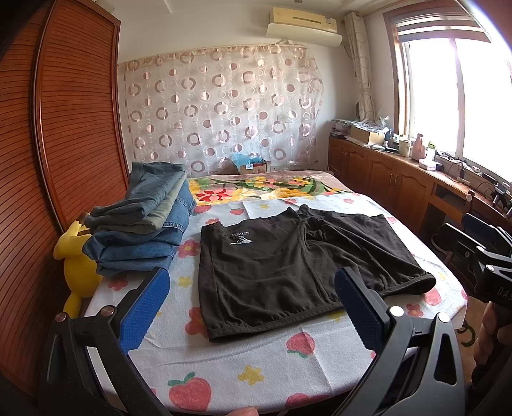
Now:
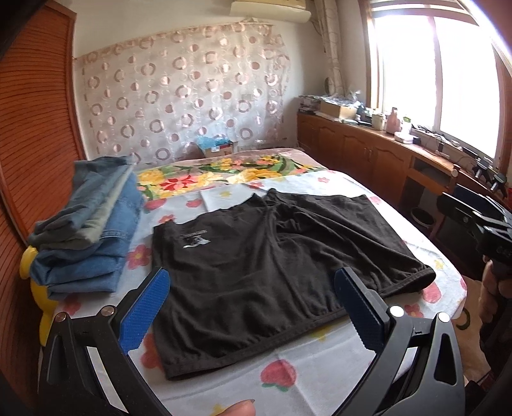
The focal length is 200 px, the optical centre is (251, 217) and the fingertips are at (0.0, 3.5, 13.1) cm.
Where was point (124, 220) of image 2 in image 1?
[181, 216]
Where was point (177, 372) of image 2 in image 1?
[221, 334]
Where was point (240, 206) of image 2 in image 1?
[277, 217]
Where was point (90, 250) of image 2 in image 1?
[150, 236]
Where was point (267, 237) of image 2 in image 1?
[298, 242]
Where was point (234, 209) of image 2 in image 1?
[272, 219]
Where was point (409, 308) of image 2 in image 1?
[410, 307]
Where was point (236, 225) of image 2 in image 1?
[274, 231]
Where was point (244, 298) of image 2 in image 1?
[279, 284]
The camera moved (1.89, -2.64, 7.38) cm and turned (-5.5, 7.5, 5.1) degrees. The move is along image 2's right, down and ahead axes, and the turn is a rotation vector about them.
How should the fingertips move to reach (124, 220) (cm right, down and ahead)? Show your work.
In image 1: (181, 216)
Lens distortion: too large to triangulate
Estimated depth ~ 26.4 cm
Right of the camera ~ -19.5 cm
Down from the camera ~ 0.4 cm
Offset = (right, down, depth) - fingertips = (-19.5, 0.4, 26.4) - (0.0, 3.5, 13.1) = (-19.5, -3.1, 13.3) cm
If I closed now, would that point be between the fingertips? no
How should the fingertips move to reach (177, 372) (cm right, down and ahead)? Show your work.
In image 1: (221, 334)
Lens distortion: too large to triangulate
Estimated depth ~ 14.3 cm
Right of the camera ~ -7.3 cm
Down from the camera ~ 15.3 cm
Offset = (right, down, depth) - fingertips = (-7.3, 15.3, 14.3) - (0.0, 3.5, 13.1) = (-7.3, 11.8, 1.2) cm
If I closed now, would that point be between the fingertips? no
